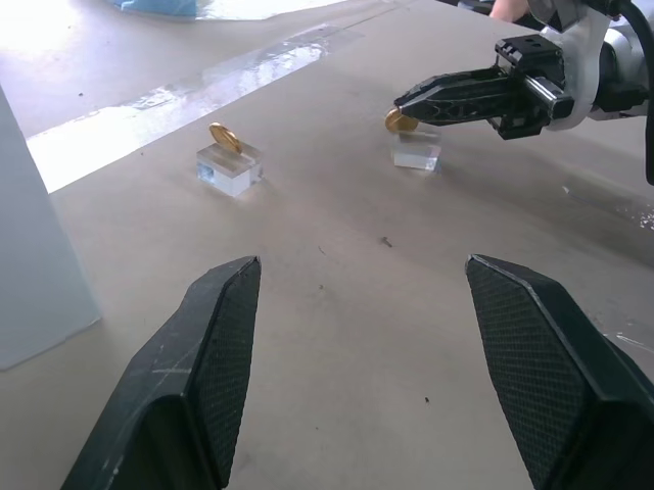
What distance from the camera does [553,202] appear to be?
10.47 inches

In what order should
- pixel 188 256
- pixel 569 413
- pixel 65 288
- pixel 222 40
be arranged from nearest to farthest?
pixel 569 413, pixel 65 288, pixel 188 256, pixel 222 40

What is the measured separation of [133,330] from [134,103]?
195mm

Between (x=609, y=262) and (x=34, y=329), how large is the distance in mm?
281

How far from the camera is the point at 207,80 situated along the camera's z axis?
0.328m

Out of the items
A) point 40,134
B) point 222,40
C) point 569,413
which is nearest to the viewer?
point 569,413

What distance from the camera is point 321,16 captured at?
0.485 m

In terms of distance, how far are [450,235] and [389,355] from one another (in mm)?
92

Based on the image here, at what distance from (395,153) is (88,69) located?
24.9 cm

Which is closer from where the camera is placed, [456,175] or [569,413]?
[569,413]

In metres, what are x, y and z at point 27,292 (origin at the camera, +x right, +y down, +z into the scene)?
(-0.101, 0.016, 0.134)

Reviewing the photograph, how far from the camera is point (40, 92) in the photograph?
0.281 meters

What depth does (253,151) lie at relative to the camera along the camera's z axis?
24.6 centimetres

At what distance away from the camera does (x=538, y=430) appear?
0.070 metres

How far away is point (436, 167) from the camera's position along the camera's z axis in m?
0.280

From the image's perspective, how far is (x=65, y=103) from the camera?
0.276 meters

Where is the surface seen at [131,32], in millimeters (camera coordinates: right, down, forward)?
(-185, -203, 380)

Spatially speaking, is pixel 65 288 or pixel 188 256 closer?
pixel 65 288

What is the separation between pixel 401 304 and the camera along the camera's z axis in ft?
0.616

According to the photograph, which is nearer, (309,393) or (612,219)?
(309,393)

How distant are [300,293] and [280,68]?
256 mm

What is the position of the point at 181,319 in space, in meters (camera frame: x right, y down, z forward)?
(-0.025, 0.013, 0.070)

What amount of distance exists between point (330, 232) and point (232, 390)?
0.149 m
